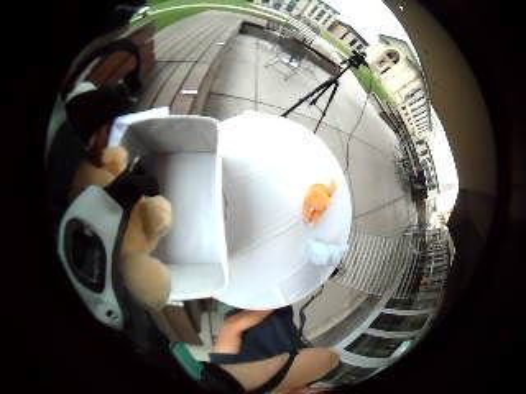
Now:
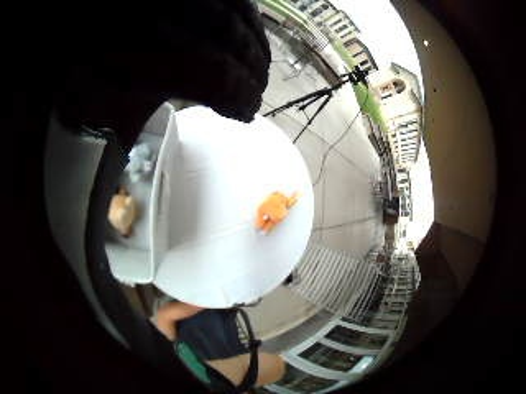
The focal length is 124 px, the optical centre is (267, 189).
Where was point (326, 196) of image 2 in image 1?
[353, 184]
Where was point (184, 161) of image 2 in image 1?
[229, 172]
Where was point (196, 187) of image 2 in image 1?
[244, 194]
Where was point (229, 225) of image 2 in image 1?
[280, 223]
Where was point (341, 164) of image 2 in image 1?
[362, 150]
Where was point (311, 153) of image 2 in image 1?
[333, 144]
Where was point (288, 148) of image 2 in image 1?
[314, 142]
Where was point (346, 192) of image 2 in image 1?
[372, 176]
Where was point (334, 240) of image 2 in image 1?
[369, 227]
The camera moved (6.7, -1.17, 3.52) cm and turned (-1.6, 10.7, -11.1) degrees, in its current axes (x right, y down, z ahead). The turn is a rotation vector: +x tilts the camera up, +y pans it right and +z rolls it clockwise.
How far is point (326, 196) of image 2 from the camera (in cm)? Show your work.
Match in image 1: (353, 184)
Lens distortion: too large to triangulate
Depth: about 202.0 cm
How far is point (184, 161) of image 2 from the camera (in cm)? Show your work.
Match in image 1: (229, 172)
Lens distortion: too large to triangulate
Depth: about 32.6 cm
